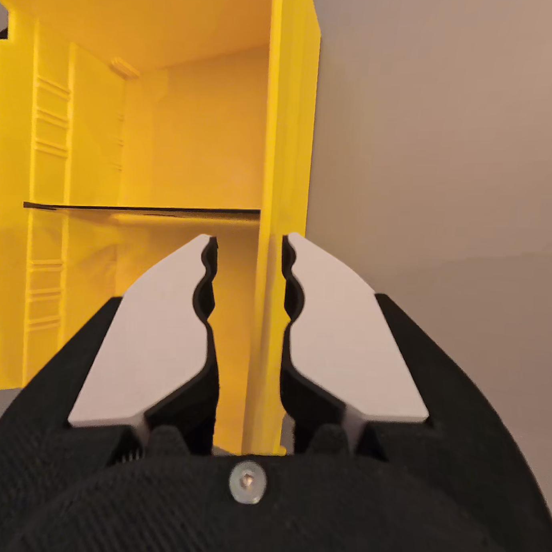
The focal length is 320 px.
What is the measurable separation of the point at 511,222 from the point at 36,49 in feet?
1.088

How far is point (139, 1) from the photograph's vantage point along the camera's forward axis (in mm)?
191

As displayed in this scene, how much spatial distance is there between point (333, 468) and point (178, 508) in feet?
0.080

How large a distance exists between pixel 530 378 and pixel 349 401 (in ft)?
0.581

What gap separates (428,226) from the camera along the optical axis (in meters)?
0.204

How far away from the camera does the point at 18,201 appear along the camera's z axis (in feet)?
0.710

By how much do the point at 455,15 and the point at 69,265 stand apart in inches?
12.51

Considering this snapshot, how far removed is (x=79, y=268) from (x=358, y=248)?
225 mm

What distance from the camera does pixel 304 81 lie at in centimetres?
17.3

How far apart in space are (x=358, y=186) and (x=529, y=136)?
92 millimetres

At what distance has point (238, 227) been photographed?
24.1cm

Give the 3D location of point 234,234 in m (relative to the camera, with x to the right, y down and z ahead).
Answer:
(-0.033, -0.033, 0.243)

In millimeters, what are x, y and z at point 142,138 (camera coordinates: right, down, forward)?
(-119, -123, 270)

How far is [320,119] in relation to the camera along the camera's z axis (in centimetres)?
22.2

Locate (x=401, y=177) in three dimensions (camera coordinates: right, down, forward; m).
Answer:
(0.078, -0.064, 0.207)

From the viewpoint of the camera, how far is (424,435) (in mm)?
65

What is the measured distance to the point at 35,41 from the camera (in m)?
0.209

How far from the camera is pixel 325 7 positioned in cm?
21.4
